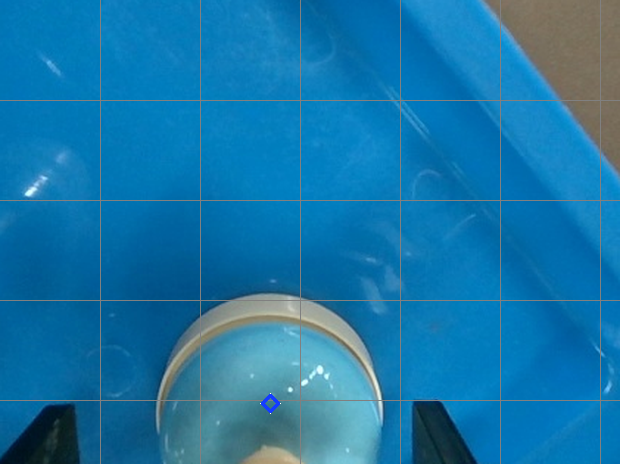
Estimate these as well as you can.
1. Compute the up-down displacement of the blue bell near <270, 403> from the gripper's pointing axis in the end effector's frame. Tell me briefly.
1.5 cm up relative to the gripper axis.
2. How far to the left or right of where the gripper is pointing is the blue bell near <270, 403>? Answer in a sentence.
It's 0.8 cm right.
